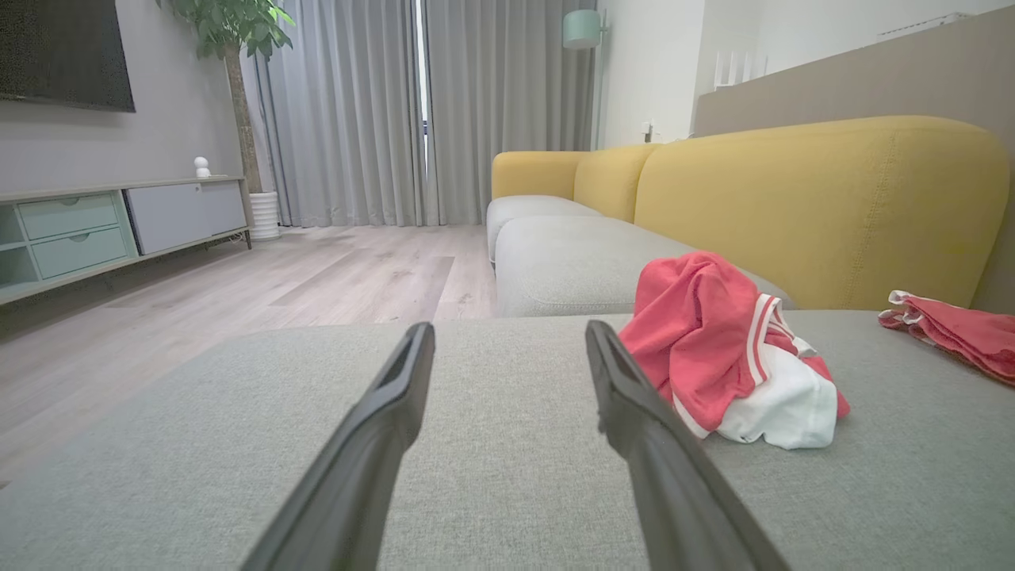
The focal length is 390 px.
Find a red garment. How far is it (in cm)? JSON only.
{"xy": [702, 323], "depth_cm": 29.1}
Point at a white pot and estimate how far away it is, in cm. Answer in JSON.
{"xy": [266, 231], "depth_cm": 299.8}
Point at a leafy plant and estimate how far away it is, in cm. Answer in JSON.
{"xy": [234, 22], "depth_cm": 255.8}
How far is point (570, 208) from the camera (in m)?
2.014
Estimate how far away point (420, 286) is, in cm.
193.3
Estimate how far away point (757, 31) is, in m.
1.698
